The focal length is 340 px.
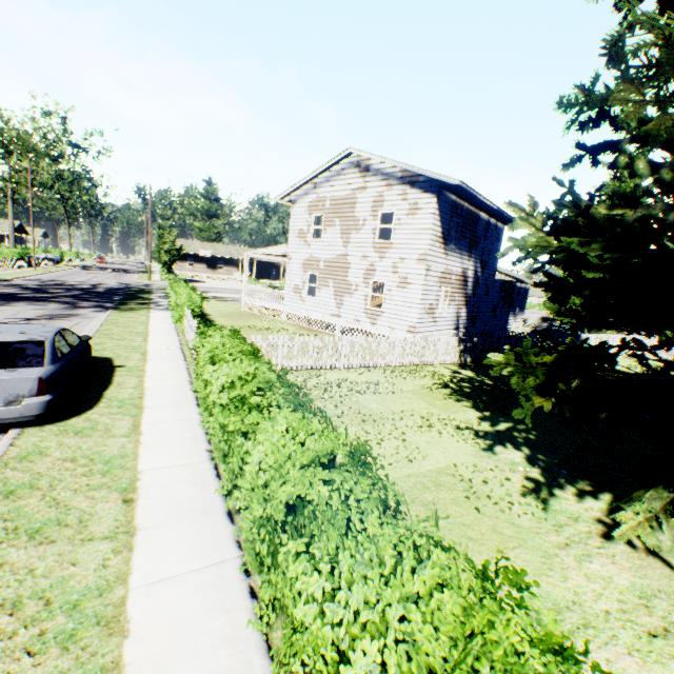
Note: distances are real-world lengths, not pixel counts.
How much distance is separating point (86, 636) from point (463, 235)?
19.7 metres

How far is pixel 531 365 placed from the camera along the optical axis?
600 centimetres

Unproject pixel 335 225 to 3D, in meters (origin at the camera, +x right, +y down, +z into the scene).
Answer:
(-0.09, -6.44, 19.55)

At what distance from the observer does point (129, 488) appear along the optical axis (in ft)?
16.4

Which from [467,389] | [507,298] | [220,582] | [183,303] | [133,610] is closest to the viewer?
[133,610]

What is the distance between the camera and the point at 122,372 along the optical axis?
9.75 meters

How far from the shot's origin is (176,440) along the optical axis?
645cm

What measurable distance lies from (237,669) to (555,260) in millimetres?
7158

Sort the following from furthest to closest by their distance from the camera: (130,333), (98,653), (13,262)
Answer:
(13,262) > (130,333) > (98,653)

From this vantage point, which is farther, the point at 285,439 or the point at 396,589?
the point at 285,439

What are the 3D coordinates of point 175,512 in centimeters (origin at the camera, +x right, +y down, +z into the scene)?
(-222, 241, 464)

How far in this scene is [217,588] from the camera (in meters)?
3.63

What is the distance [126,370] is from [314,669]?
9731mm

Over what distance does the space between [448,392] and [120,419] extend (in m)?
9.46

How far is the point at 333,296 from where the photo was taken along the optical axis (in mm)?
20016

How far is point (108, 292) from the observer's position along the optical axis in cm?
2852

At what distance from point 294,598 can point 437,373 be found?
1185cm

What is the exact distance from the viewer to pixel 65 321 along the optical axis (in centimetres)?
1584

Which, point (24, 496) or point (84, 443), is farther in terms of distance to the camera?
point (84, 443)

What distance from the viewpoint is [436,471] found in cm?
657

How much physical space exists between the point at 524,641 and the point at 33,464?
675cm

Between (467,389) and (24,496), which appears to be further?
(467,389)

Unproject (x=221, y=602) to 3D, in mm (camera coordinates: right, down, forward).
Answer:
(-1190, 2743, 3477)
